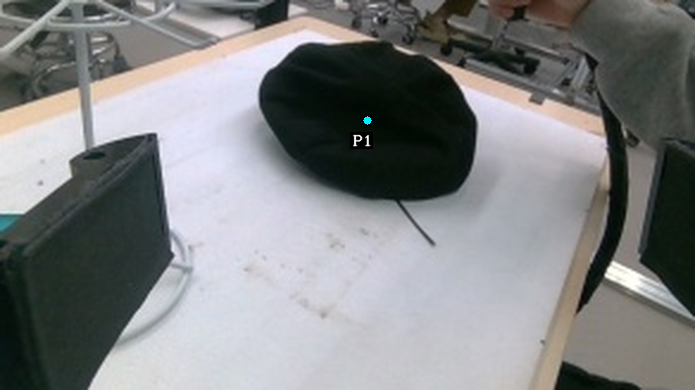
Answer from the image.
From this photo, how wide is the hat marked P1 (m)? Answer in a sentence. From the image, the width of the hat marked P1 is estimated at 0.23 metres.
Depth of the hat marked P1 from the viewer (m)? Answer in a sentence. The camera's distance to the hat marked P1 comes out to 0.52 metres.
